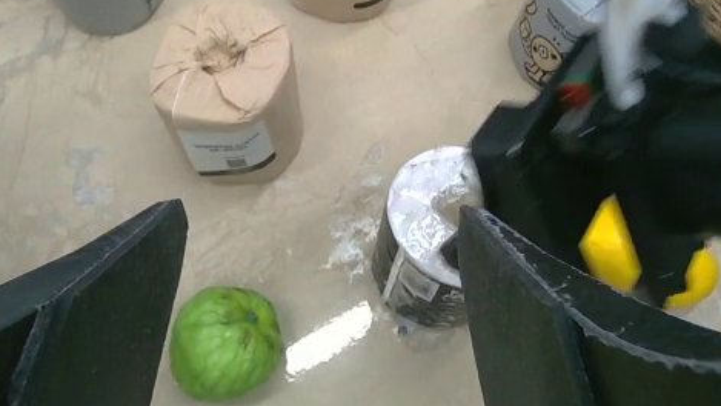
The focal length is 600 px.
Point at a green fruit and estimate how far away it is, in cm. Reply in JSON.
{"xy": [223, 340], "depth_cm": 36.7}
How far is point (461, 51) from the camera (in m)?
0.575
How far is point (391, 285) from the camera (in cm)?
41.6
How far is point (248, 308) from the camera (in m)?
0.393
